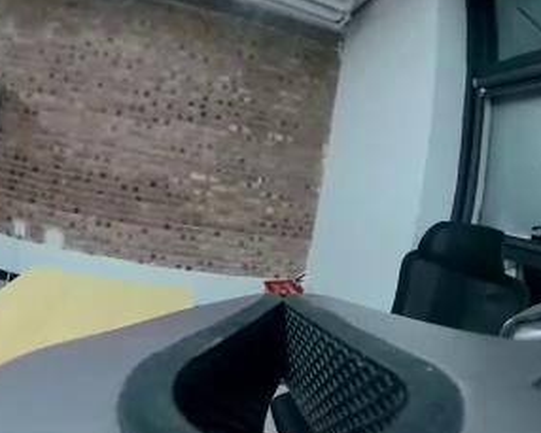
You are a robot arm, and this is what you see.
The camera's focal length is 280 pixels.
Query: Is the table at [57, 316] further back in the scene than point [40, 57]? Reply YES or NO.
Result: NO
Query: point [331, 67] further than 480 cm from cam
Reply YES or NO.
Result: NO
